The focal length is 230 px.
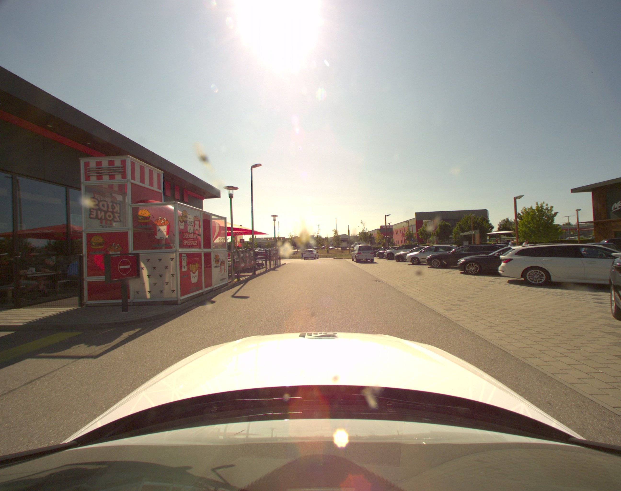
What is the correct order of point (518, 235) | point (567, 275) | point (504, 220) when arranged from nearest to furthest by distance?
1. point (567, 275)
2. point (518, 235)
3. point (504, 220)

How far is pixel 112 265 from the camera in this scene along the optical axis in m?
5.89

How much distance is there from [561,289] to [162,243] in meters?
12.4

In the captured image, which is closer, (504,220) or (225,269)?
(225,269)

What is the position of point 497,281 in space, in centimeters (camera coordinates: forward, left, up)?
(906, -712, -145)

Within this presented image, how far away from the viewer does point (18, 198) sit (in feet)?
26.1

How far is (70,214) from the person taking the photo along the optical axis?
9.56 m

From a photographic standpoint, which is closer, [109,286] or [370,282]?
[109,286]

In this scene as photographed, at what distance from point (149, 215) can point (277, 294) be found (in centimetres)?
409

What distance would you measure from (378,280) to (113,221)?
987 cm

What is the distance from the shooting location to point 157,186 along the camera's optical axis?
6952mm

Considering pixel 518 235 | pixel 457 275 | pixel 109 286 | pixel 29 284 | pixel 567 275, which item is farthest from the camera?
pixel 518 235

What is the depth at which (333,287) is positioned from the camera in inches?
337

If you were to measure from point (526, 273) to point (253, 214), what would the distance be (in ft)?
39.7

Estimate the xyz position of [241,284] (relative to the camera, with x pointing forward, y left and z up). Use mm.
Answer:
(9441, 2965, -1617)

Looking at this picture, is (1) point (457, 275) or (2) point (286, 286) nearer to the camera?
(2) point (286, 286)

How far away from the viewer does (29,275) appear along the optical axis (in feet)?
21.9

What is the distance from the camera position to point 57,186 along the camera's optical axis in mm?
9243

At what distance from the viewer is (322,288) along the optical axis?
856 centimetres

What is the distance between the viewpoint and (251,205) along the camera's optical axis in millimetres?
12713

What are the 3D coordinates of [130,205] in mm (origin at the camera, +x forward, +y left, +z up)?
(5892, 4665, 963)

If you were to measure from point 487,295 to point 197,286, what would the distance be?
862cm

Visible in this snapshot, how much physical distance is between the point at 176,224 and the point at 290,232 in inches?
1481
